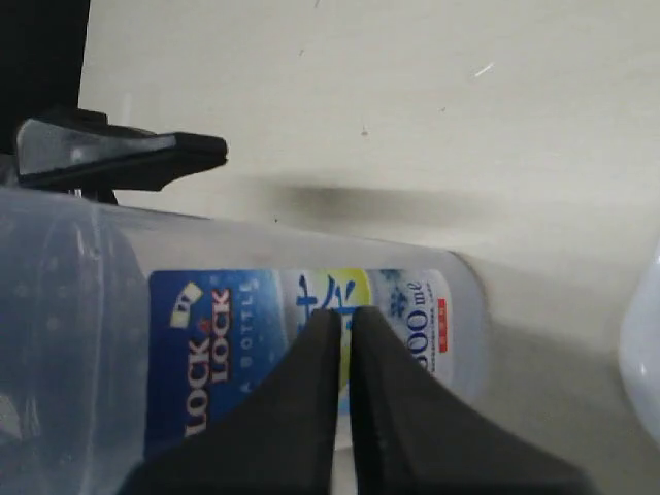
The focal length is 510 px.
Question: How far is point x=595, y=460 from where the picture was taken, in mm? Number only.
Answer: 150

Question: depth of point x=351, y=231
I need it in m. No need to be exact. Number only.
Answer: 0.24

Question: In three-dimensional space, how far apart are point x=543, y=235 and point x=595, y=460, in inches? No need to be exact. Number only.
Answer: 3

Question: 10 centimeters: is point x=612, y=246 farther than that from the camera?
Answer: Yes

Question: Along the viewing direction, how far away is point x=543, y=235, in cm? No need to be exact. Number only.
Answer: 17

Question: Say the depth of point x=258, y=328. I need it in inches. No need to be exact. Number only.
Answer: 5

